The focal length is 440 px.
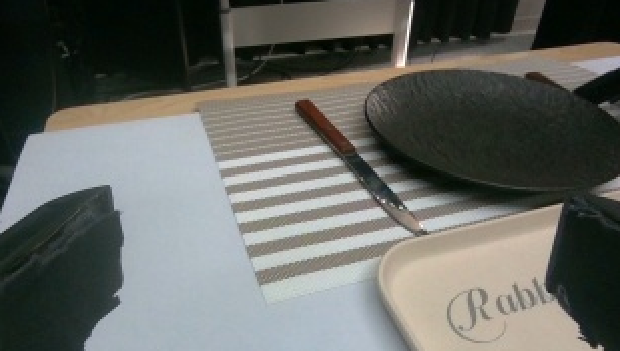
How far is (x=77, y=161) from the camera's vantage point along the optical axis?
348 mm

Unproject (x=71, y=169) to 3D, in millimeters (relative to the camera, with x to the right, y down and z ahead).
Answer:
(-190, -5, 339)

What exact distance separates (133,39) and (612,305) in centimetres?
189.2

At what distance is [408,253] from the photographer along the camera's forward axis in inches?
10.06

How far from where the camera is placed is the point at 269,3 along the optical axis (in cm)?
198.5

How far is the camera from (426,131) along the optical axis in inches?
14.96

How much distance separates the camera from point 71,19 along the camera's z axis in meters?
1.712

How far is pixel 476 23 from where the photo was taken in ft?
8.410

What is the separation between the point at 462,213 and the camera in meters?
0.301

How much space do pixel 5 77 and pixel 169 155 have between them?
1129mm

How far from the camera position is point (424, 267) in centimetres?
25.4

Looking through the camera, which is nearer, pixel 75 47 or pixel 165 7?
pixel 165 7

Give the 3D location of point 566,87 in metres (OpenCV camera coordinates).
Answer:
(0.280, -0.096, 0.487)

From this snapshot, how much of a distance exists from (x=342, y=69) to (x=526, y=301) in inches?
81.05

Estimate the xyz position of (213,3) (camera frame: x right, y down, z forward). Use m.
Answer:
(-0.459, -0.820, 2.078)

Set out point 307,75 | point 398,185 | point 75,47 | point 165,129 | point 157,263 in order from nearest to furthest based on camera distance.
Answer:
point 157,263, point 398,185, point 165,129, point 75,47, point 307,75

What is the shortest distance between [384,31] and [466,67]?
55.55 inches

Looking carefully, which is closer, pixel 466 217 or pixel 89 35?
pixel 466 217

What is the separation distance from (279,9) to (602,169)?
5.195ft

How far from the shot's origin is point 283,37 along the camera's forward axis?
1.801 m

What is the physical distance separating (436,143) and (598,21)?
1.413m

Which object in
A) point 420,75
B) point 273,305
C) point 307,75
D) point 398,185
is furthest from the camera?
point 307,75

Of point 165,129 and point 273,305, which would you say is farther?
point 165,129
